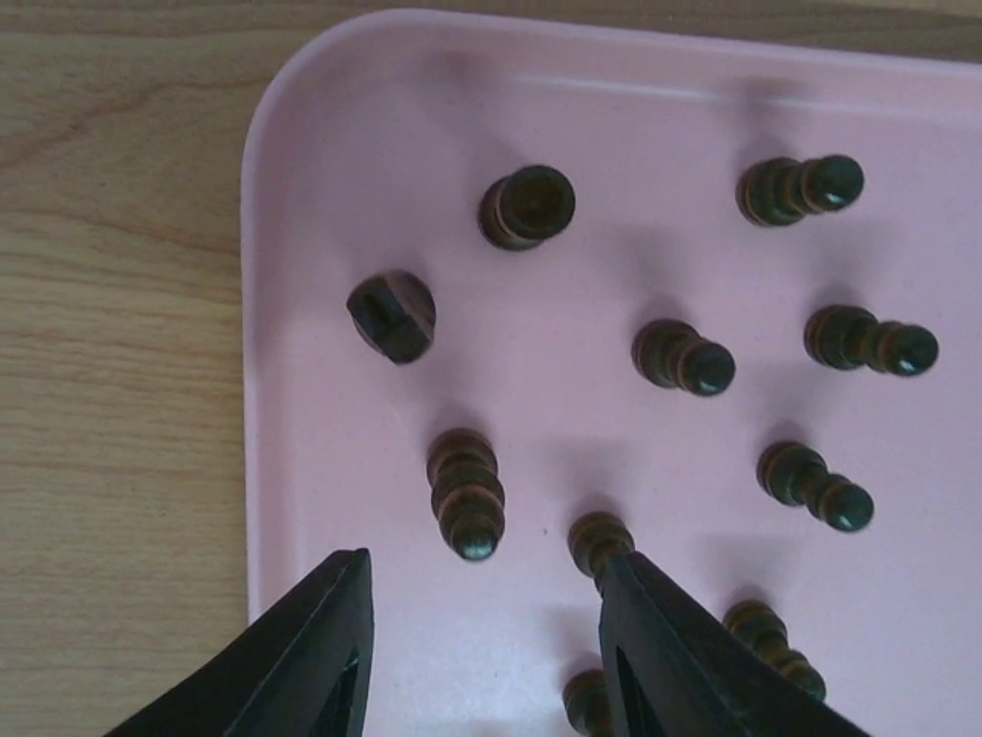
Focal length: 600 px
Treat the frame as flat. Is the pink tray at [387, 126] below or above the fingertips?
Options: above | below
above

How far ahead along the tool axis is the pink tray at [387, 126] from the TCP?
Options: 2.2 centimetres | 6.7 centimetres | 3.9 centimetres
6.7 centimetres

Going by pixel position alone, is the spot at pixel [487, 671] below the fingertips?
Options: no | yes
yes

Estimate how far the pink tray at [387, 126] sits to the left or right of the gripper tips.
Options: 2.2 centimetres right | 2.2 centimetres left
2.2 centimetres left

